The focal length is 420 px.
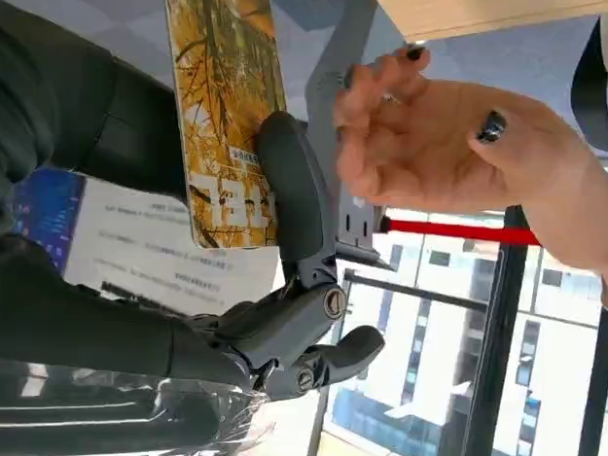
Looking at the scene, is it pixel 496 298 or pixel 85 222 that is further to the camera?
pixel 85 222

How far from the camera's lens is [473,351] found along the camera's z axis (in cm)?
336.3

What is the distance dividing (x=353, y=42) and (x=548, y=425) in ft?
9.79

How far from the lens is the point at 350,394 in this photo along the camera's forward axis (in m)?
3.88

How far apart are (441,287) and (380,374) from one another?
0.96m

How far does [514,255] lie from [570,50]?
1740 millimetres

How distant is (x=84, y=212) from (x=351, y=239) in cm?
463.0

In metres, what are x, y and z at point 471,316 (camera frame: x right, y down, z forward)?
(1.368, 0.726, 3.422)

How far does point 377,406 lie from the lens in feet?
12.20

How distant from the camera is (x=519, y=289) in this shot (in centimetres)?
305.3

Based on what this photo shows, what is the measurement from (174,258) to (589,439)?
339.3 cm

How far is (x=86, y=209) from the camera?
4.93 m

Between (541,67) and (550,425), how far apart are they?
95.14 inches

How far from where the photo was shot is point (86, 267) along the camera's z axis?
4610 mm

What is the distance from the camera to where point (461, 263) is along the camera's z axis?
11.762 ft

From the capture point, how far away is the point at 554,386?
2.93 meters

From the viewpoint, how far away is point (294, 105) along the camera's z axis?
287.7 centimetres

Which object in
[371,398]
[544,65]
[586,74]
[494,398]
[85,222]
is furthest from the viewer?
[85,222]

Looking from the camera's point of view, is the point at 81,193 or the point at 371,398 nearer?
the point at 371,398

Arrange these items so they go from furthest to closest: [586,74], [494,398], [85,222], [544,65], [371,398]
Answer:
[85,222], [371,398], [494,398], [544,65], [586,74]

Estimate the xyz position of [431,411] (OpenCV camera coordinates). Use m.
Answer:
(1.055, 1.525, 3.455)

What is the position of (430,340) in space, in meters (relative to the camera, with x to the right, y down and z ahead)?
(1.081, 0.967, 3.581)

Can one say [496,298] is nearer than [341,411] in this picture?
Yes
